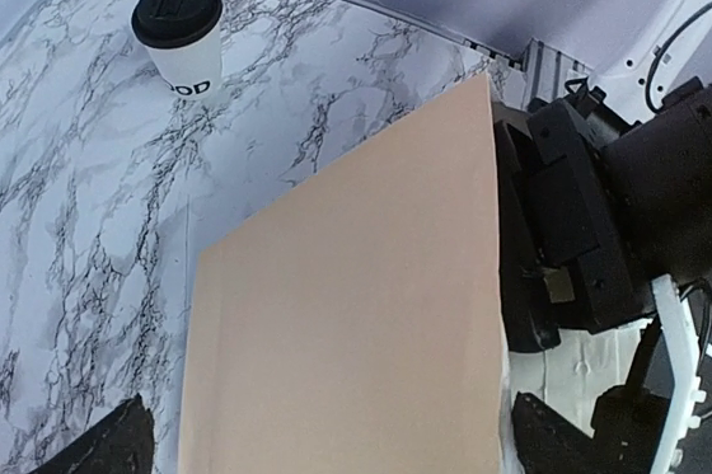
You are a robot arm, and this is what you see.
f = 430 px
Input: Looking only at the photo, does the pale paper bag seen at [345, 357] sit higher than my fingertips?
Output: yes
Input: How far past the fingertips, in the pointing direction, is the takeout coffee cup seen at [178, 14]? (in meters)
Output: approx. 0.325 meters
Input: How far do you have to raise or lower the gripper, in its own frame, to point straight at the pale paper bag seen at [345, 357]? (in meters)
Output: down: 0.022 meters
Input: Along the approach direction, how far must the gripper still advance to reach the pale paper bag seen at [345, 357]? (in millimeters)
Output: approx. 47 millimeters
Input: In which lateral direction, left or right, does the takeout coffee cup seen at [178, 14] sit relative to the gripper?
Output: left
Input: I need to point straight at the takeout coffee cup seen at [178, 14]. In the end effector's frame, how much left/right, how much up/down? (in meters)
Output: left: 0.136 meters and up: 0.098 meters
